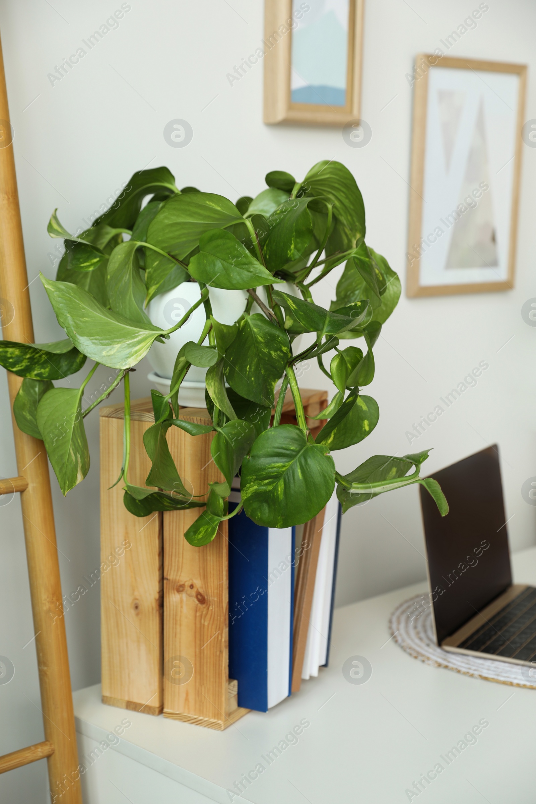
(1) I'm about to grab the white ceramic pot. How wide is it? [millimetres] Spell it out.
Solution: one hundred sixty-six millimetres
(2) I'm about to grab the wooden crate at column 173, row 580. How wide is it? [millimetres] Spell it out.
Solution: two hundred sixteen millimetres
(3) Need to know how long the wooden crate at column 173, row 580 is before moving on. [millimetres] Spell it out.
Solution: three hundred thirty-three millimetres
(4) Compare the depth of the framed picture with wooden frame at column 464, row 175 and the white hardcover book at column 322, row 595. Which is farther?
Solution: the framed picture with wooden frame
